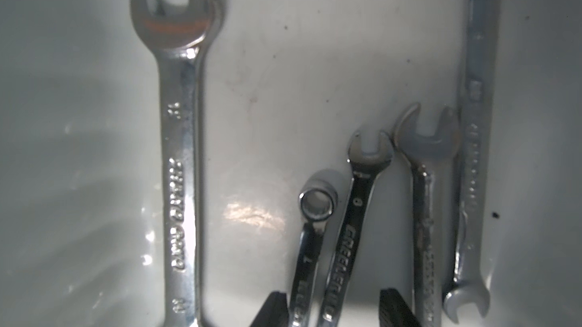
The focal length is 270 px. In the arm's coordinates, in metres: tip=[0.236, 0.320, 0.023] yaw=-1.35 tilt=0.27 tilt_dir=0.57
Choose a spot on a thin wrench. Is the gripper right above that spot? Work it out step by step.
Thin wrench: at (369, 164)
Spot straight below the gripper: (327, 286)
Error right in the picture ≈ 0.014 m
Error up in the picture ≈ 0.044 m
Picture right, in the arm's axes = (cos(yaw), sin(yaw)) = (cos(-1.35), sin(-1.35)) = (0.219, -0.976)
Picture up, in the arm's axes = (-sin(yaw), cos(yaw)) = (0.976, 0.219)
Move = error right × picture right + error up × picture up = 0.014 × (0.219, -0.976) + 0.044 × (0.976, 0.219) = (0.046, -0.004) m
New position = tip + move = (0.236, 0.320) + (0.046, -0.004) = (0.282, 0.316) m
Length of the move = √(0.046² + (-0.004)²) = 0.046 m
Lined up (within 0.02 m)? 0.046 ≥ 0.02, so no
